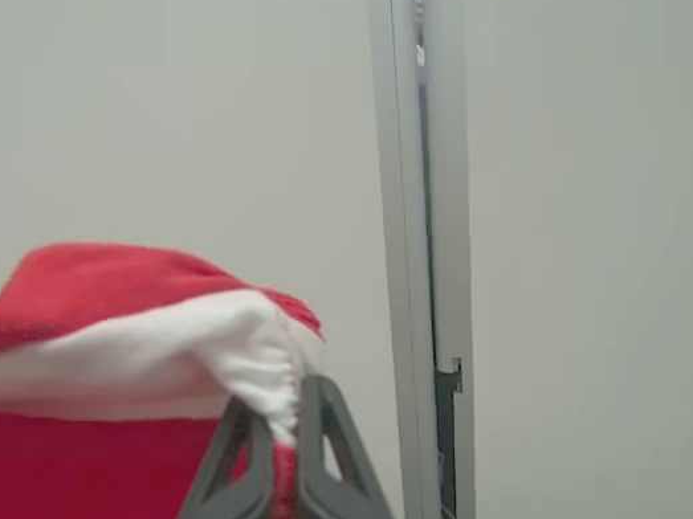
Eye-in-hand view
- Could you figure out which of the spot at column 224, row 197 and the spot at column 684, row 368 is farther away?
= spot at column 224, row 197
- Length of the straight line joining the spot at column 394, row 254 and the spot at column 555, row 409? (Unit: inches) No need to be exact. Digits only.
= 8
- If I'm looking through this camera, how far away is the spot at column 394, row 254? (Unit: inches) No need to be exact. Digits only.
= 23
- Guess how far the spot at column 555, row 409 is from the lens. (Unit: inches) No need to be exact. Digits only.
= 23
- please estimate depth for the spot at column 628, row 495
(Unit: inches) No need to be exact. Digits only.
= 22
